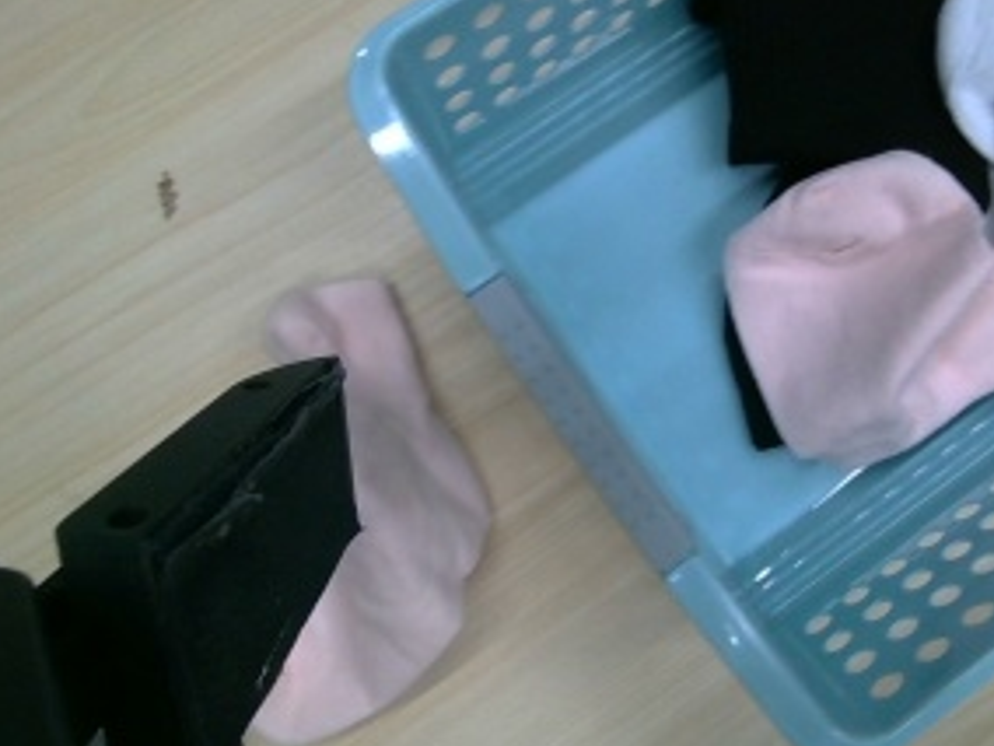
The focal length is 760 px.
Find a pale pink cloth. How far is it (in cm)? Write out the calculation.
Position in the image: (383, 628)
Edge pixels: (369, 715), (384, 285)
Apparent size = sqrt((384 - 369)^2 + (715 - 285)^2) = 430 px
Actual size: about 14.2 cm
Distance = focal length * actual size / apparent size = 760 * 14.2 / 430 = 25.1 cm
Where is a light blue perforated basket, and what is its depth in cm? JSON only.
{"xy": [537, 85], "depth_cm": 24.9}
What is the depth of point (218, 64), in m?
0.26
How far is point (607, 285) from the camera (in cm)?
26.1
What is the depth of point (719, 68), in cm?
26.7
